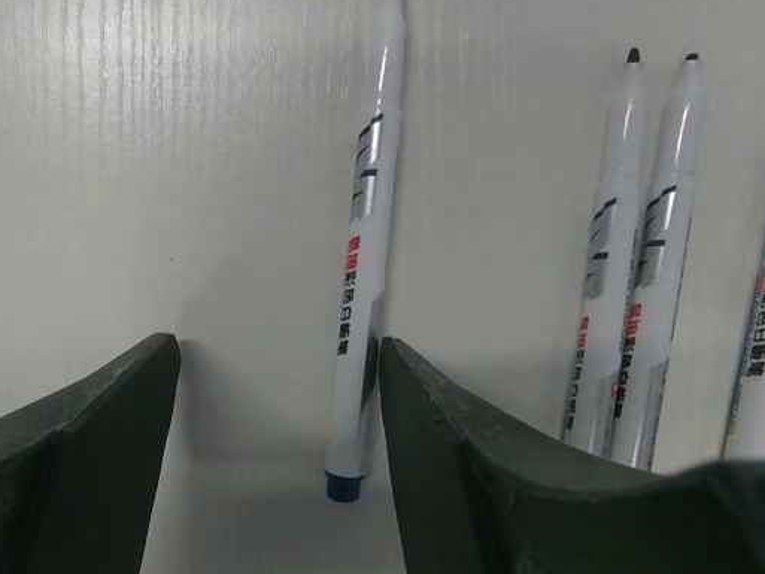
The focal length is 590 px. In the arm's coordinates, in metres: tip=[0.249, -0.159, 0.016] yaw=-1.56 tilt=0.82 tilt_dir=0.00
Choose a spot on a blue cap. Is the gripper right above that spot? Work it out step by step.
Blue cap: at (342, 486)
Spot straight below the gripper: (304, 353)
Offset right in the picture ≈ 0.010 m
Offset up in the picture ≈ -0.035 m
Picture right, in the arm's axes = (cos(yaw), sin(yaw)) = (cos(-1.56), sin(-1.56)) = (0.011, -1.000)
Picture up, in the arm's axes = (-sin(yaw), cos(yaw)) = (1.000, 0.011)
Move = offset right × picture right + offset up × picture up = 0.010 × (0.011, -1.000) + (-0.035) × (1.000, 0.011) = (-0.035, -0.010) m
New position = tip + move = (0.249, -0.159) + (-0.035, -0.010) = (0.214, -0.169) m
Length of the move = √((-0.035)² + (-0.010)²) = 0.036 m
Lined up (within 0.02 m)? 0.036 ≥ 0.02, so no
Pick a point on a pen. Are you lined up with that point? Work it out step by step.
Pen: at (366, 258)
Spot straight below the gripper: (304, 353)
Offset right in the picture ≈ 0.015 m
Offset up in the picture ≈ 0.025 m
Picture right, in the arm's axes = (cos(yaw), sin(yaw)) = (cos(-1.56), sin(-1.56)) = (0.011, -1.000)
Picture up, in the arm's axes = (-sin(yaw), cos(yaw)) = (1.000, 0.011)
Move = offset right × picture right + offset up × picture up = 0.015 × (0.011, -1.000) + 0.025 × (1.000, 0.011) = (0.025, -0.015) m
New position = tip + move = (0.249, -0.159) + (0.025, -0.015) = (0.274, -0.174) m
Length of the move = √(0.025² + (-0.015)²) = 0.029 m
Lined up (within 0.02 m)? 0.029 ≥ 0.02, so no
